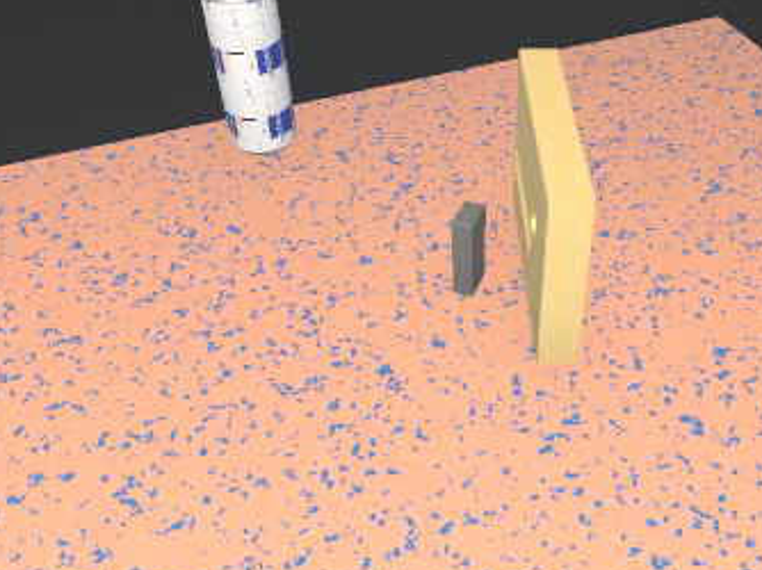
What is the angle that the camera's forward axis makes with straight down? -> Roughly 48 deg.
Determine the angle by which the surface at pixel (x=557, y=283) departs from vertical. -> Roughly 0 deg.
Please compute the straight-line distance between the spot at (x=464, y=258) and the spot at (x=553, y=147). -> Roughly 4.1 inches.
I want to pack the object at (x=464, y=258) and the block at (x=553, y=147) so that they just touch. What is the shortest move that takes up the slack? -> Roughly 1.1 inches.
